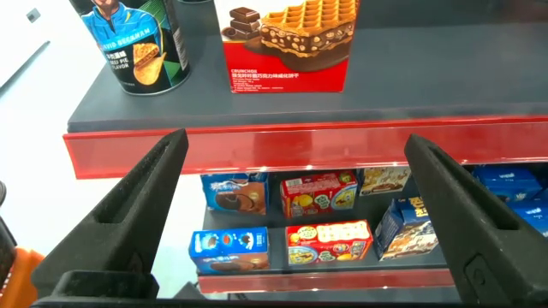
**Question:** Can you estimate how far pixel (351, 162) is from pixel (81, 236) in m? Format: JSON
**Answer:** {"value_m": 0.19}

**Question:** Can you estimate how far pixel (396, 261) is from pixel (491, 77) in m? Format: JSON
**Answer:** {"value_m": 0.36}

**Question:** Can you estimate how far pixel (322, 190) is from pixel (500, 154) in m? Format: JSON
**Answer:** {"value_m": 0.29}

